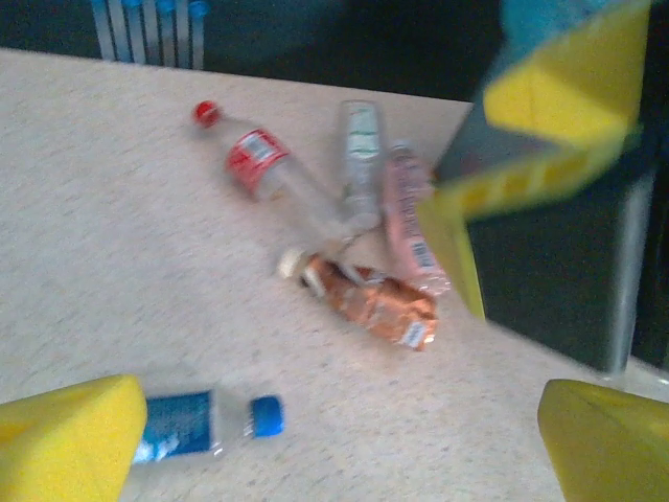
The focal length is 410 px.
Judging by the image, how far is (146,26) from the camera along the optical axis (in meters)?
0.498

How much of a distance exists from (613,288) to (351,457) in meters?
0.317

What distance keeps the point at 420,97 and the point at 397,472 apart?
55.1 cm

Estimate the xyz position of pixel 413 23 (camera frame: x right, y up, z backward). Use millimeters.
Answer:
(109, 314, -559)

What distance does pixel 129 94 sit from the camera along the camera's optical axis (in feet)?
1.651

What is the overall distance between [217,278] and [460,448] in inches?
11.16

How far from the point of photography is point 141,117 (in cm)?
48.9

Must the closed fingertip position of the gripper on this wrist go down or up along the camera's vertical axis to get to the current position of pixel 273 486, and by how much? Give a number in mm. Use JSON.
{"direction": "down", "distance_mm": 155}

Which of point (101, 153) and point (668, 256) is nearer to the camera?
point (668, 256)

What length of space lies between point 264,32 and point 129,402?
1.803 feet

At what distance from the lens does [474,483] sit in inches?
14.34

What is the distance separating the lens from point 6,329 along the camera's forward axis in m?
0.332

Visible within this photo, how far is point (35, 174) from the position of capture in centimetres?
41.2

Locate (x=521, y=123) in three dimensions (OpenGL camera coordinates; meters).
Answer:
(0.083, 0.056, -0.180)

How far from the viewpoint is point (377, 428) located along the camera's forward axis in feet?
1.211

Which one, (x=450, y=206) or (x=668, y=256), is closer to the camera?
(x=668, y=256)

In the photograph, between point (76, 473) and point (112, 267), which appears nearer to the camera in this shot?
point (76, 473)

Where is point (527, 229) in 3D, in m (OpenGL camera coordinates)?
(0.043, 0.005, -0.090)

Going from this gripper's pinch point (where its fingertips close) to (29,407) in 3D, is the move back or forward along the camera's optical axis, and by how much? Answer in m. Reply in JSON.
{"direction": "back", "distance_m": 0.019}

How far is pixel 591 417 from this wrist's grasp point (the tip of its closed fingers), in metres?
0.050

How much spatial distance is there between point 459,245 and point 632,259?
1.46 inches

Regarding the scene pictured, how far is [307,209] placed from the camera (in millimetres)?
442

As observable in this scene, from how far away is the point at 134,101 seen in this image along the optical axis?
499 mm

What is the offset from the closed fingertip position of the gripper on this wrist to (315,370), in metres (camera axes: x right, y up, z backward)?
(-0.019, -0.079, -0.289)

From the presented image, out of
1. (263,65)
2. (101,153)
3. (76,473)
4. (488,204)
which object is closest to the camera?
(76,473)

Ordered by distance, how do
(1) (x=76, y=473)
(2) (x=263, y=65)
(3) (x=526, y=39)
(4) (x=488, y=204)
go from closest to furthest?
(1) (x=76, y=473) < (4) (x=488, y=204) < (3) (x=526, y=39) < (2) (x=263, y=65)

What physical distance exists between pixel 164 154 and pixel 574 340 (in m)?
0.468
